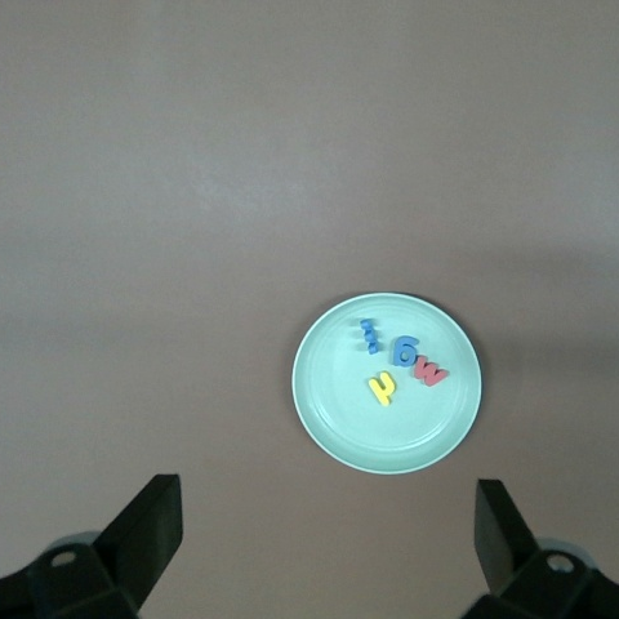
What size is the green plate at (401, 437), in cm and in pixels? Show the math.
Physical size: about 19.8 cm
Opposite edges: (293, 383), (480, 383)
Size in pixels = 480 - 293 = 187 px
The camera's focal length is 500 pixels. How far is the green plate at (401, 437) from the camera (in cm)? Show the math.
Distance from the camera = focal length * physical size / size in pixels = 500 * 19.8 / 187 = 52.9 cm
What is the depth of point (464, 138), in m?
0.502
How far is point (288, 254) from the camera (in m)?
0.537
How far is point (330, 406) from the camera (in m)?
0.558
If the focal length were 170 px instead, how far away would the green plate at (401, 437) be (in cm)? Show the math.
Distance from the camera = focal length * physical size / size in pixels = 170 * 19.8 / 187 = 18.0 cm
